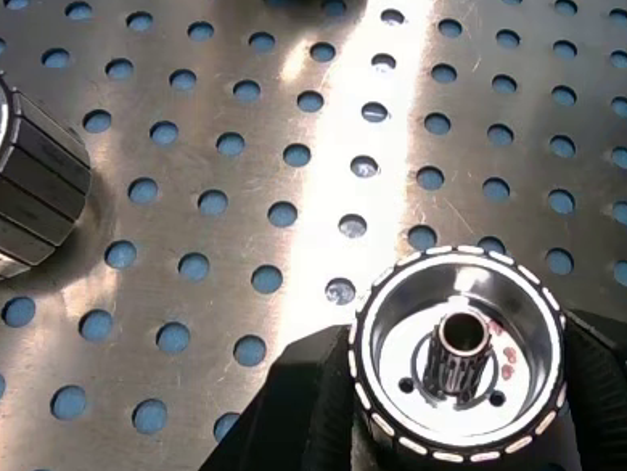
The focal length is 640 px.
I want to know how far the metal rollers at x=458, y=357 is from the camera. -> 9.3 centimeters
I want to know how far the spot at x=465, y=185 is from the camera. -> 13.8 centimeters
I want to know how far the spot at x=182, y=201 is from the camera. -> 13.9 centimeters
I want to know how far the spot at x=192, y=171 is from the camera. -> 14.3 centimeters
